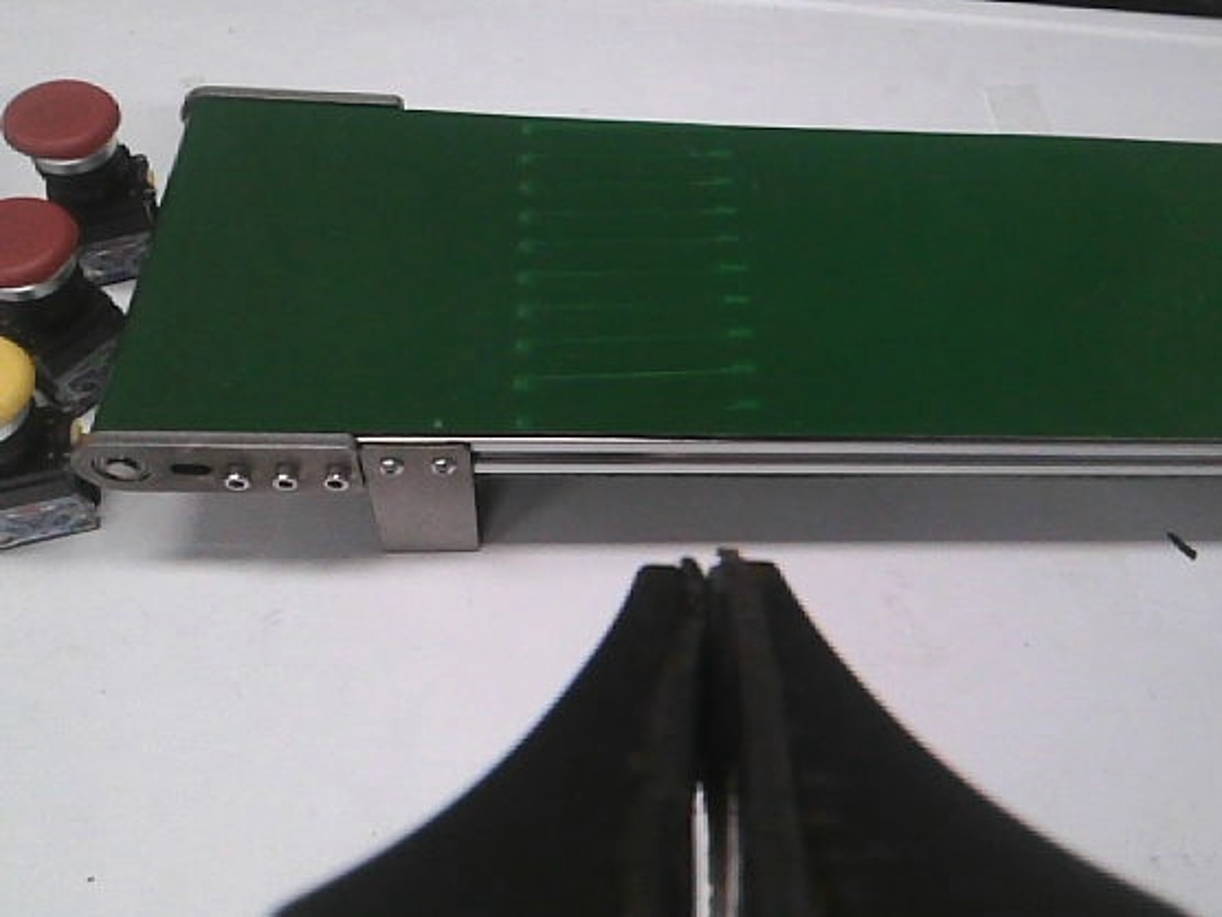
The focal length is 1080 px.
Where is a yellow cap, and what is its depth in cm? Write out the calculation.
Location: (16, 368)
Endpoints: (17, 346), (17, 418)
Apparent size = 418 - 346 = 72 px
Actual size ≈ 2.2 cm
Depth = focal length · actual size / apparent size = 1080 · 2.2 / 72 = 33.0 cm
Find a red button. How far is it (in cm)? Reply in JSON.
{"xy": [60, 117], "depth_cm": 38.2}
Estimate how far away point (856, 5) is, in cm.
60.6
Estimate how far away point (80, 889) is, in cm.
31.0
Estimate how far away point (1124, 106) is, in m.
0.582
